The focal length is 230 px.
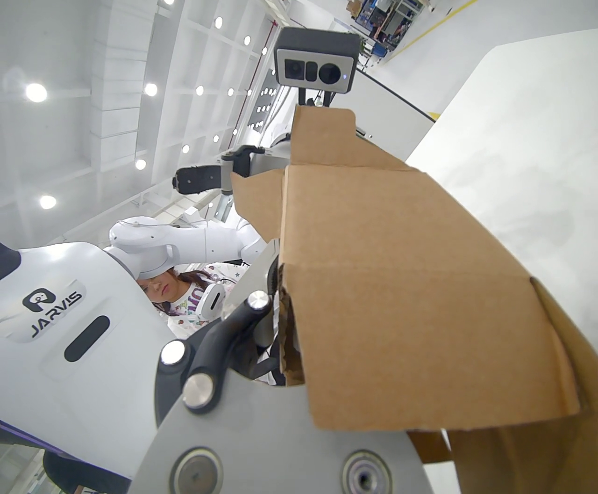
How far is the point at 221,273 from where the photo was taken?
95.0cm

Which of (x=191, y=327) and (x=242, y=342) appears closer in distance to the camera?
(x=242, y=342)

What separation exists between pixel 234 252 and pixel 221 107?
6.043 m

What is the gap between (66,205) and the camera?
3.393 metres

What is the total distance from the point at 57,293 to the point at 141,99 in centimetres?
499.2

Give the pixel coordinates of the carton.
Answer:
(397, 281)

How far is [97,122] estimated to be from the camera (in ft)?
11.007

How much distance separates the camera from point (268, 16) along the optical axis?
5.097 m

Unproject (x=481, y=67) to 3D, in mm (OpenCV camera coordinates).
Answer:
(358, -315, 396)

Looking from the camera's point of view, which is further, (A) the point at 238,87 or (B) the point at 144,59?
(A) the point at 238,87

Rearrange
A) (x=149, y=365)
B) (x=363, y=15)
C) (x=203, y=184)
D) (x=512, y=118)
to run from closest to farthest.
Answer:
(x=203, y=184), (x=512, y=118), (x=149, y=365), (x=363, y=15)

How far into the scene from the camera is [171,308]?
2.770 ft

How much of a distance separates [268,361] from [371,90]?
4.919 ft

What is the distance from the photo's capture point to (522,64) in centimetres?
30.1

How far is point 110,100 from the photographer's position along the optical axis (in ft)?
10.978

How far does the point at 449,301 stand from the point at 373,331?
2.6 cm

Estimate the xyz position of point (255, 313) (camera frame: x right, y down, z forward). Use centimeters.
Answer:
(-1.5, 2.9, 7.9)

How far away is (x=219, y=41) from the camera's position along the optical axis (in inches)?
172.54
